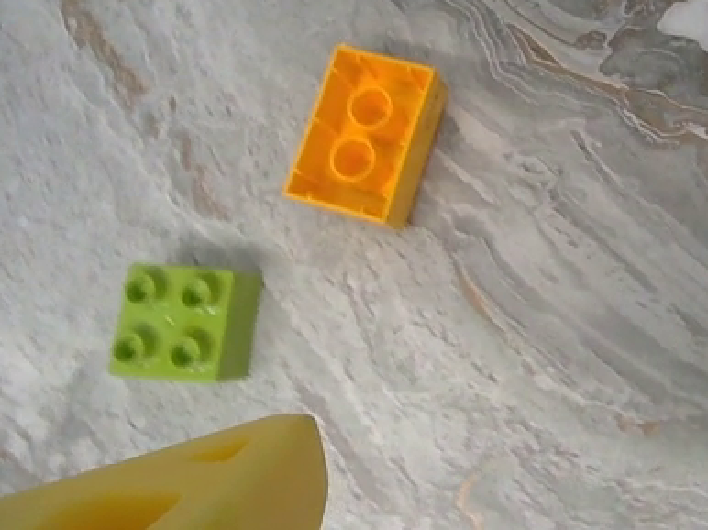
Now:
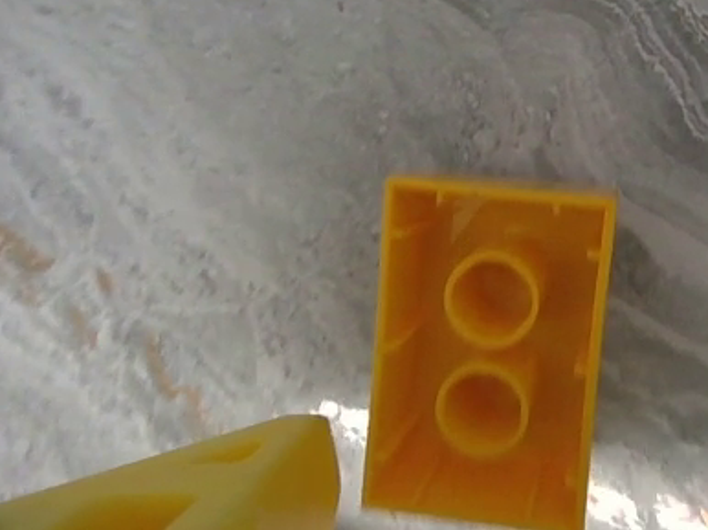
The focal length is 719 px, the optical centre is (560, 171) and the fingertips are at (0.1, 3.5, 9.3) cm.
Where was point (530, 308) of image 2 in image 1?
[386, 113]
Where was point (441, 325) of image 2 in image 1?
[343, 116]
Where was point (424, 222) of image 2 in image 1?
[347, 69]
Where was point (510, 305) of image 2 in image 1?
[378, 111]
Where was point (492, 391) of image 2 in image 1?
[359, 151]
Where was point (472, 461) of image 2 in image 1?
[341, 182]
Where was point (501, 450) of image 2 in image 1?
[356, 179]
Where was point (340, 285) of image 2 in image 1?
[298, 124]
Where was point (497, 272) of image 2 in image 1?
[375, 95]
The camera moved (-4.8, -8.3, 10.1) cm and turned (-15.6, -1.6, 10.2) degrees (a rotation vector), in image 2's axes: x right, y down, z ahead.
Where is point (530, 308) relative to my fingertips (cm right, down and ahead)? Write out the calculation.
In image 1: (386, 113)
Lens distortion: small
Without the rotation = (386, 113) rotated by (15.6, 1.6, -10.2) degrees = (372, -59)
Shift in y = -59 - 308 = -367 px
Pixels from centre = -59 - 171 = -230 px
Depth = (focal length × move down - pixels from centre × move ahead) / shift = (719 × (-8.3) - (-230) × 10.1) / (-367) = (-5967.7 - (-2323)) / (-367) = -3644.7 / (-367) = 9.9 cm
Right of the camera = (x - centre x) × depth / focal length = (530 - 560) × 9.9 / 719 = -0.4 cm
Down from the camera = (y - centre y) × depth / focal length = (308 - 171) × 9.9 / 719 = 1.9 cm
From the fingertips = (right, down, depth) - fingertips = (-0.4, 1.9, 9.9) - (0.1, 3.5, 9.3) = (-0.5, -1.6, 0.6) cm
Would closing now pinch that exact spot? maybe
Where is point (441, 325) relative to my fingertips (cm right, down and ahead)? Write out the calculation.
In image 1: (343, 116)
Lens distortion: small
Without the rotation = (343, 116) rotated by (15.6, 1.6, -10.2) degrees = (329, -47)
Shift in y = -47 - 325 = -372 px
Pixels from centre = -47 - 171 = -218 px
Depth = (focal length × move down - pixels from centre × move ahead) / shift = (719 × (-8.3) - (-218) × 10.1) / (-372) = (-5967.7 - (-2201.8)) / (-372) = -3765.9 / (-372) = 10.1 cm
Right of the camera = (x - centre x) × depth / focal length = (441 - 560) × 10.1 / 719 = -1.7 cm
Down from the camera = (y - centre y) × depth / focal length = (325 - 171) × 10.1 / 719 = 2.2 cm
From the fingertips = (right, down, depth) - fingertips = (-1.7, 2.2, 10.1) - (0.1, 3.5, 9.3) = (-1.8, -1.3, 0.8) cm
Would closing now pinch that exact spot? maybe
